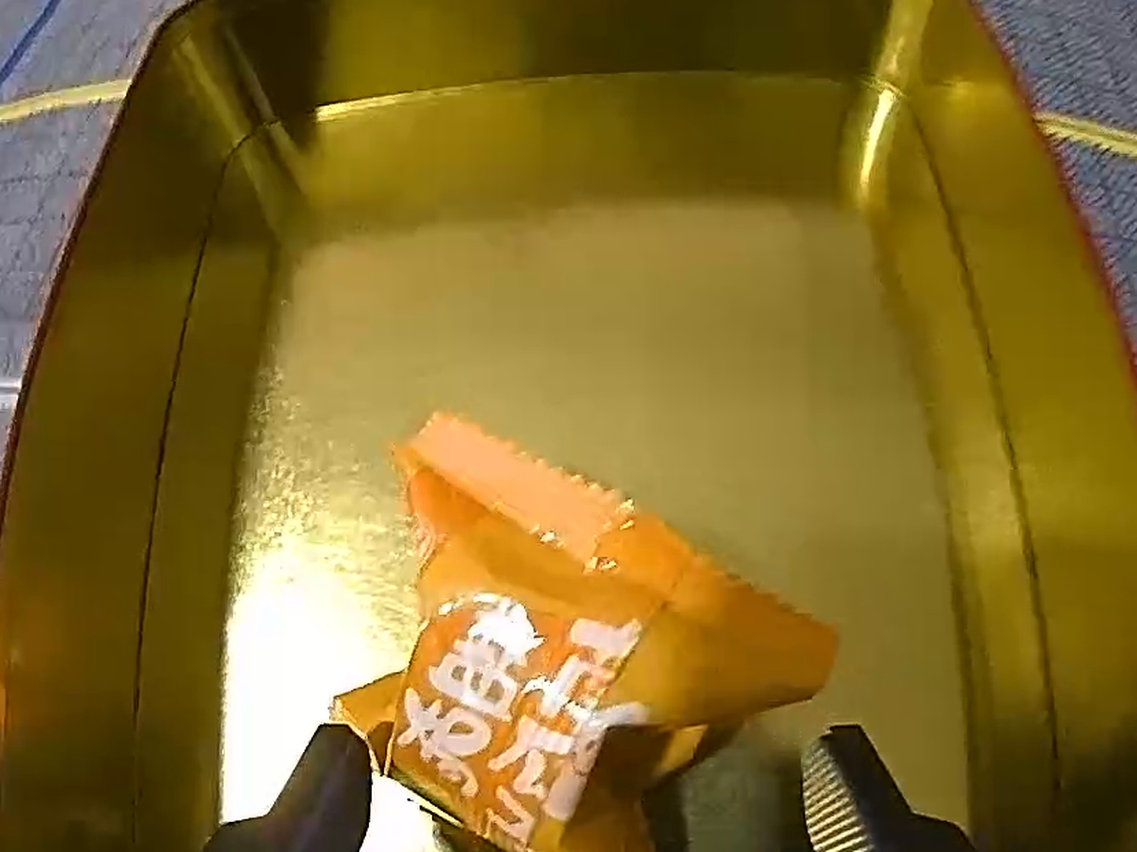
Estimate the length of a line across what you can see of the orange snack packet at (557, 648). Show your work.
Actual size ~ 4.9 cm
Opposite edges: (449, 820), (644, 513)
Size in the image = sqrt((644 - 449)**2 + (820 - 513)**2) = 364 px
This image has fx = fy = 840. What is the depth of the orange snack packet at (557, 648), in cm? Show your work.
Distance = focal length * actual size / size in the image = 840 * 4.9 / 364 = 11.3 cm
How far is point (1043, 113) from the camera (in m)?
0.187
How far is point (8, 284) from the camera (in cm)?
19.1
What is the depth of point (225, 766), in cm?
14.7
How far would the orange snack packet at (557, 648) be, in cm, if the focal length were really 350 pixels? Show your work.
Distance = focal length * actual size / size in the image = 350 * 4.9 / 364 = 4.7 cm
